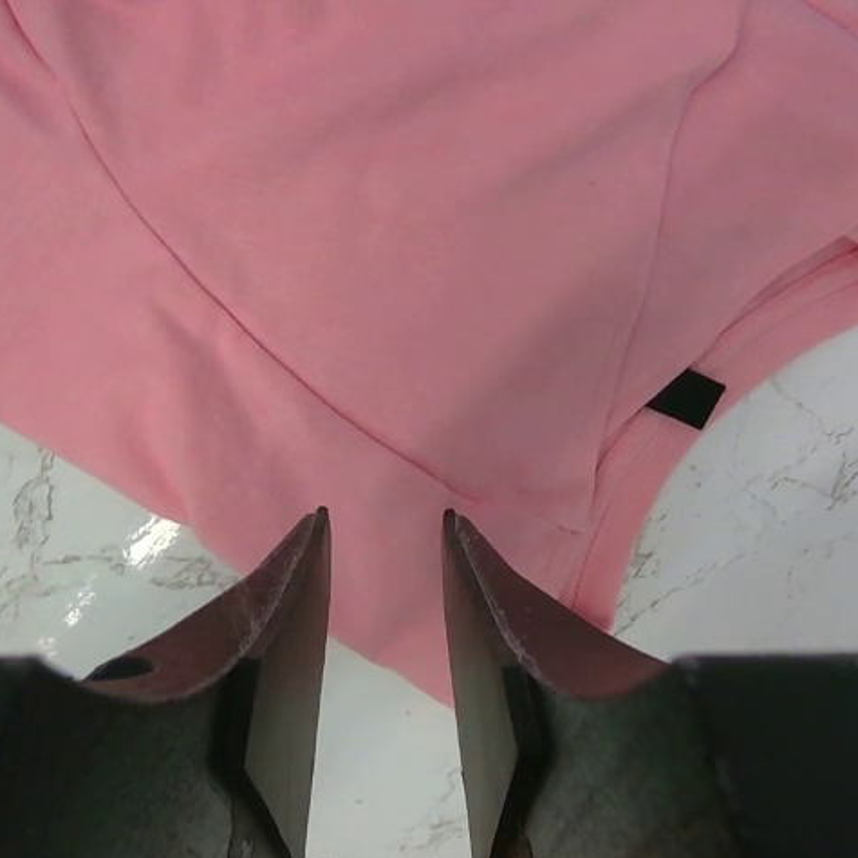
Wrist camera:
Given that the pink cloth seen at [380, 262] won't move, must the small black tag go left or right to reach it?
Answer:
left
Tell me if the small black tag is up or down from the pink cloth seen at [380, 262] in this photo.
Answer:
down
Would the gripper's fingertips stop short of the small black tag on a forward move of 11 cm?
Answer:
No
